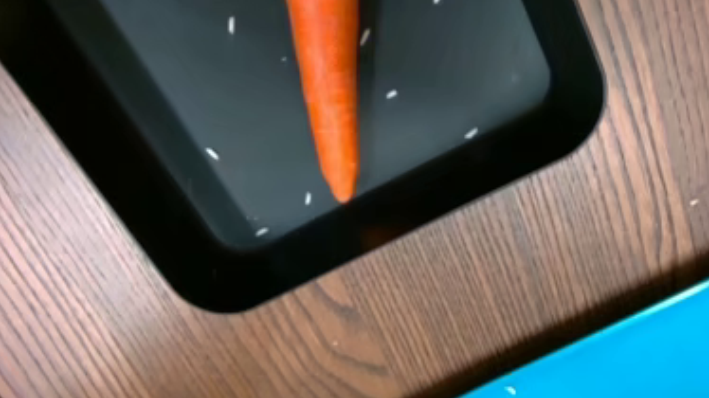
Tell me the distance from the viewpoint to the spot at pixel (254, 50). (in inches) Approx. 10.0 inches
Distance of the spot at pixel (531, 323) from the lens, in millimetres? Approx. 299 millimetres
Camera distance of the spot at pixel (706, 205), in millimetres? Approx. 274 millimetres
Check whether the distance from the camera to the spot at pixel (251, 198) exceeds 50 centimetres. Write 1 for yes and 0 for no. 0
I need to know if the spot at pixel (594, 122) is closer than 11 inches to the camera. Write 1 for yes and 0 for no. 1
